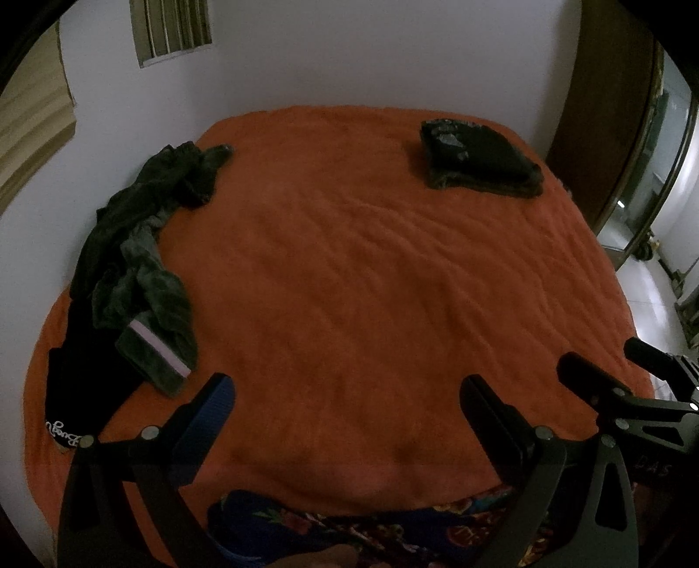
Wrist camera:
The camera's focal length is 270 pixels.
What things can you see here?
There are dark crumpled clothes, a folded dark cloth bundle, an orange cover, a patterned blue cloth and black gripper parts.
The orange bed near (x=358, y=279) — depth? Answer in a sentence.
It's about 43.6 centimeters away.
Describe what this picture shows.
A black gripper is held over a wide orange-covered surface, with dark clothes lying along the left side and a folded dark bundle near the far right corner.
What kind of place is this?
It looks like a bedroom with pale walls and an open doorway on the right.
